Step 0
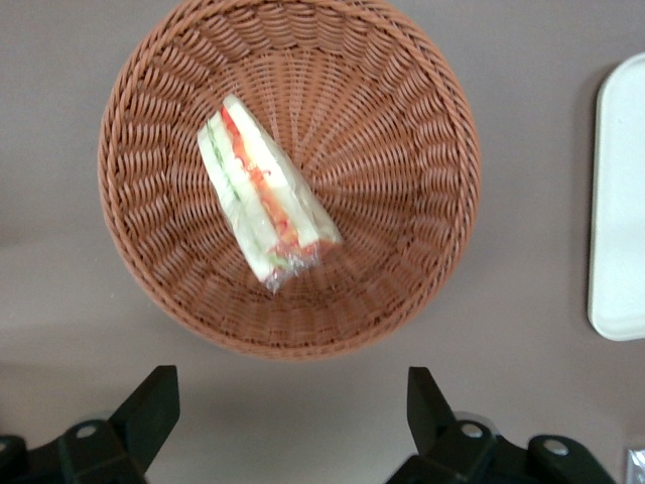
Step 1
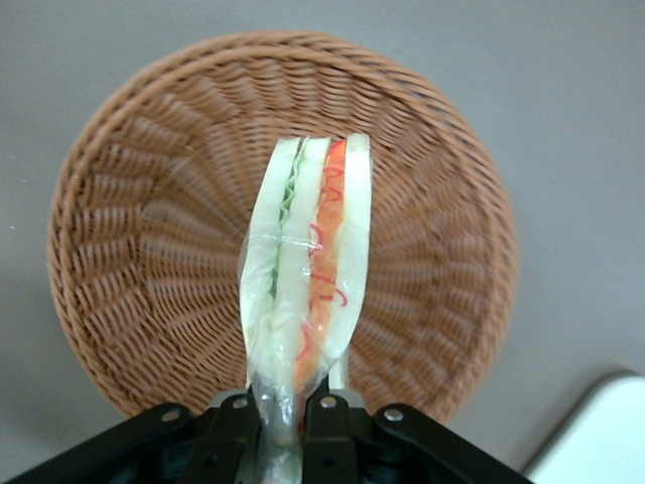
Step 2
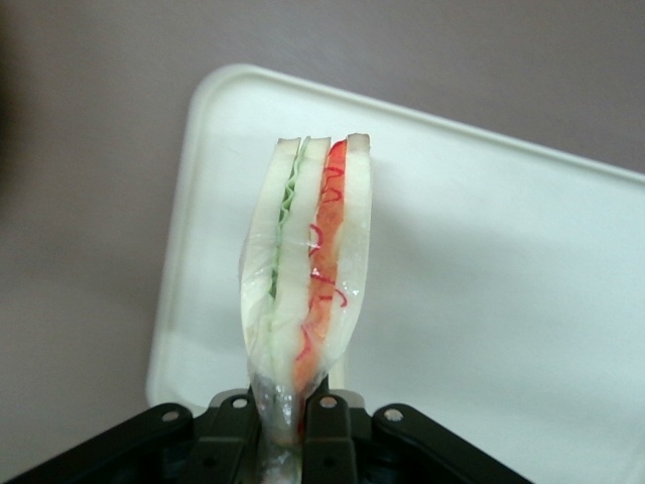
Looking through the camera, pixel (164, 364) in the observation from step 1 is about 29cm away.
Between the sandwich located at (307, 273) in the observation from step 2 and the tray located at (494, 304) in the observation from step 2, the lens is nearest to the sandwich.
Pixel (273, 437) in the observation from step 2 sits 12cm from the camera.
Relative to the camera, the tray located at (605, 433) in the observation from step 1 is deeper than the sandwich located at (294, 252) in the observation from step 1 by 18cm.
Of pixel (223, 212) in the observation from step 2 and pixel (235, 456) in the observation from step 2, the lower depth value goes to pixel (235, 456) in the observation from step 2.
